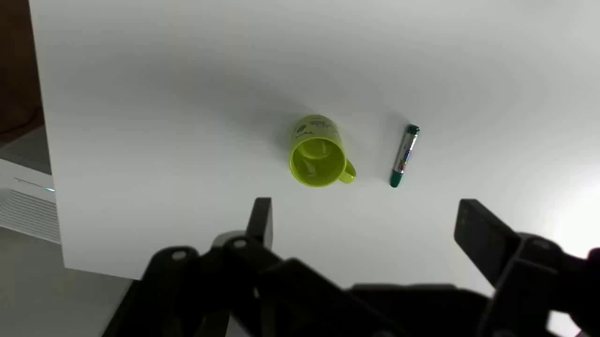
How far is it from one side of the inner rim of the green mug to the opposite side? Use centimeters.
8.1 centimetres
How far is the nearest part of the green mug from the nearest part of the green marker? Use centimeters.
8.2 centimetres
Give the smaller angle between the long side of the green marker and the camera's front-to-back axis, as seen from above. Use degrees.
10°
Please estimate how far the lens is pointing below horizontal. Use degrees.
61°
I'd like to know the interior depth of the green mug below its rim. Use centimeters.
8.5 centimetres
